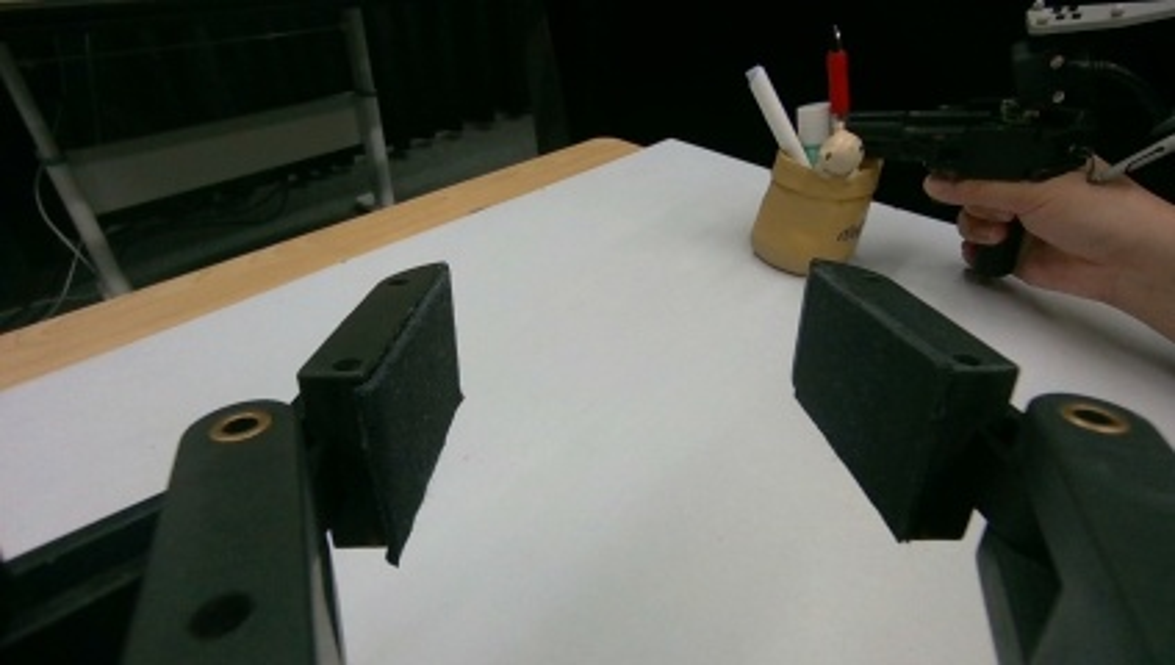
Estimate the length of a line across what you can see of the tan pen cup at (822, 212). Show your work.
Physical span ~ 7.1 cm
Edges: (764, 193), (862, 225)
Span in the image = sqrt((862 - 764)**2 + (225 - 193)**2) = 103 px
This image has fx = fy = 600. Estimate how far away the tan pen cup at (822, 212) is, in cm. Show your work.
Depth = focal length * physical span / span in the image = 600 * 7.1 / 103 = 41.4 cm
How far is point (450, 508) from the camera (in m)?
0.27
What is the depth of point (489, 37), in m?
2.51
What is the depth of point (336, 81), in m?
2.10
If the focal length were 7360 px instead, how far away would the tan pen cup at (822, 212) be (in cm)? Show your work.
Depth = focal length * physical span / span in the image = 7360 * 7.1 / 103 = 507.3 cm
